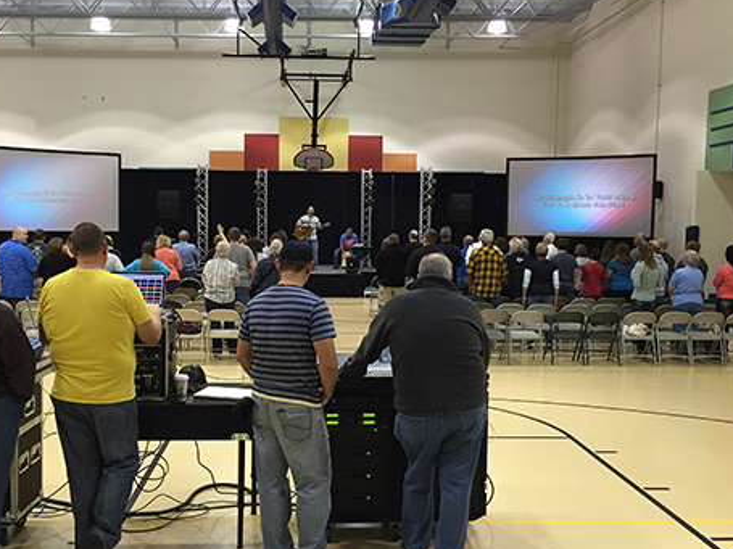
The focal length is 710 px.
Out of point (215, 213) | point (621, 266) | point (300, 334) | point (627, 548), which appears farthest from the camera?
point (215, 213)

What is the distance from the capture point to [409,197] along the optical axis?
18.3 m

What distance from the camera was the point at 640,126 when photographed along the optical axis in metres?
15.4

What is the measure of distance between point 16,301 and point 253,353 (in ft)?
21.3

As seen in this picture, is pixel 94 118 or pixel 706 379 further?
pixel 94 118

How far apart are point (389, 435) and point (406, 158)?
625 inches

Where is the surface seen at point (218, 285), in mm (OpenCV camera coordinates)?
(-1736, 131, 8248)

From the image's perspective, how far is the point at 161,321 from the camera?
11.2 feet

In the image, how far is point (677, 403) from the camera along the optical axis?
666cm

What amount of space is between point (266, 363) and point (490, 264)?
6.96m

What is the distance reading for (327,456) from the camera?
310 cm

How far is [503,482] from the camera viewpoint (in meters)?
4.49

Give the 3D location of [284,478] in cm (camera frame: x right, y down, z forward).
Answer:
(-36, 90, 312)

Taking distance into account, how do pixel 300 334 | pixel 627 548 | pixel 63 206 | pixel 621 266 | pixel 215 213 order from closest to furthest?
pixel 300 334 < pixel 627 548 < pixel 621 266 < pixel 63 206 < pixel 215 213

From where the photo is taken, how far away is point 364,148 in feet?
61.4

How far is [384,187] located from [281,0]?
6.66m

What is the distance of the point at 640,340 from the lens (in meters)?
9.47

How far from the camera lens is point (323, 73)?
18.6 meters

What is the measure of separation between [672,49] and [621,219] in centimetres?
340

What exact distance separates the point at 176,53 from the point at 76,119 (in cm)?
315

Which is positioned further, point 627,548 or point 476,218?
point 476,218

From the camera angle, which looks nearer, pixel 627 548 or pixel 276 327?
pixel 276 327

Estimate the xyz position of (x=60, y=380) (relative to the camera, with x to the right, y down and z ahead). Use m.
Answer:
(-1.29, 0.45, 2.95)
